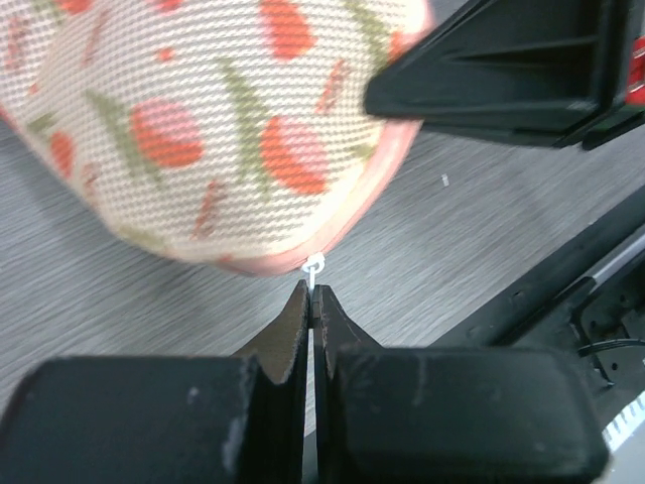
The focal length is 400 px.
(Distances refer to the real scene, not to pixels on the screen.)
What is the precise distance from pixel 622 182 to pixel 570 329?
0.479 feet

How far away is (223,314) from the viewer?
0.239 meters

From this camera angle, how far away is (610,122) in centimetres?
13.7

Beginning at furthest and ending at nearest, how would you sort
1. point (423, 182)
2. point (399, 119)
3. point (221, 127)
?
point (423, 182) > point (399, 119) > point (221, 127)

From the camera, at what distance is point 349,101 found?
150 mm

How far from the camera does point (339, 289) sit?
10.35 inches

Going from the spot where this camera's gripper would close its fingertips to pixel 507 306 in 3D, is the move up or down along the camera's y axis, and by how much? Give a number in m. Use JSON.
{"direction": "down", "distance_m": 0.031}

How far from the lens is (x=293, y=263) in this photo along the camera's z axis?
14.2 centimetres

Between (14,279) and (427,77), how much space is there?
0.747 feet

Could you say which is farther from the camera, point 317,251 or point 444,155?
point 444,155

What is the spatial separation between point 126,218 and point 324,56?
3.77 inches

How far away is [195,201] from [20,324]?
0.146 metres

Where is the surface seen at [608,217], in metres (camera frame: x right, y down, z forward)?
(0.253, -0.024, 0.347)

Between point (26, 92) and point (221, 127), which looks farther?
point (26, 92)

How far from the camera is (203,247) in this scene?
0.476ft

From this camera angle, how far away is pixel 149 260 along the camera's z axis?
22.9 centimetres

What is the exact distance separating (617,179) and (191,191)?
0.377 m

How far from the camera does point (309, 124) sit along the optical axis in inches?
5.60

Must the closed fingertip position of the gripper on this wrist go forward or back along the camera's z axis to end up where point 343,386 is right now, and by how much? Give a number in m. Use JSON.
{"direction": "back", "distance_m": 0.110}

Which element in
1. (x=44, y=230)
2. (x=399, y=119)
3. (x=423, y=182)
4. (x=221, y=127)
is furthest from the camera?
(x=423, y=182)

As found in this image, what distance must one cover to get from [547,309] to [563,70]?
0.236 metres

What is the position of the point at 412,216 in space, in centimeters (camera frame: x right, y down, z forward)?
(6.4, -2.0, 28.4)

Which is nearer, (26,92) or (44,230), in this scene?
(26,92)

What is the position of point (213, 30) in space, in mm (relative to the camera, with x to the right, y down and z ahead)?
(-37, -72, 133)

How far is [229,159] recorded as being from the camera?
0.443 feet

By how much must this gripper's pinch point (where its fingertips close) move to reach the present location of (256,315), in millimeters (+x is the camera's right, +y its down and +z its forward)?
(-38, 26, 96)

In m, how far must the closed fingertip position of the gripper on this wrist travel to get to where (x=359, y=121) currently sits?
0.068
